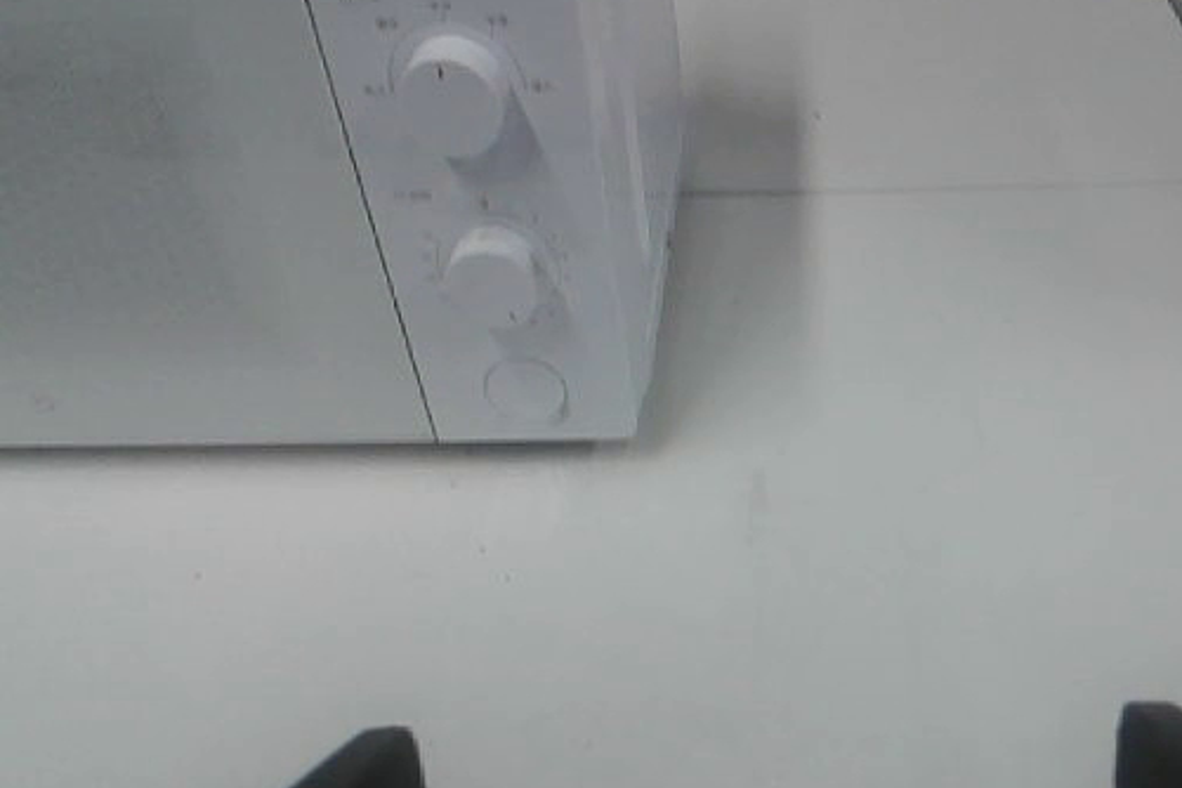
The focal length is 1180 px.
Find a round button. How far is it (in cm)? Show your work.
Pixel: (451, 81)
Endpoints: (428, 144), (480, 41)
Size in the image = sqrt((480 - 428)^2 + (144 - 41)^2) = 115 px
True size ≈ 3.9 cm
Distance = focal length * true size / size in the image = 1180 * 3.9 / 115 = 40.0 cm
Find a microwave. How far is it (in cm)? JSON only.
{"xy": [319, 201], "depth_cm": 45.0}
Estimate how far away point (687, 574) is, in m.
0.487
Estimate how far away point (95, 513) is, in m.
0.508
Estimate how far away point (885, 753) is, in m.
0.424
